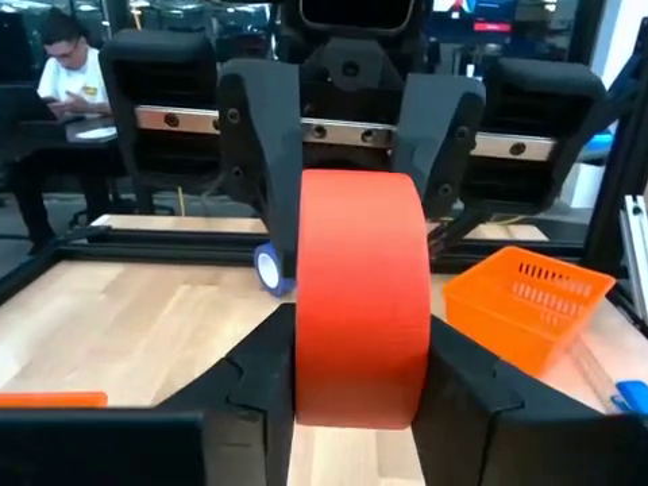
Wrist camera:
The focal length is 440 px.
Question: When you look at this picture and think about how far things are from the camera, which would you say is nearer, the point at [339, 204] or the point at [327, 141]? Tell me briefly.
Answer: Should be the point at [339, 204].

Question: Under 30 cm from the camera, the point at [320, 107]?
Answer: yes

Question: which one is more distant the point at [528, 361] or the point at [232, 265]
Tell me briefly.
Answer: The point at [232, 265] is more distant.

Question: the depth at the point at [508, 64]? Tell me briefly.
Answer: The depth is 16.3 cm.

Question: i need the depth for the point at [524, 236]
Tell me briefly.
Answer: Maybe 67.8 cm.

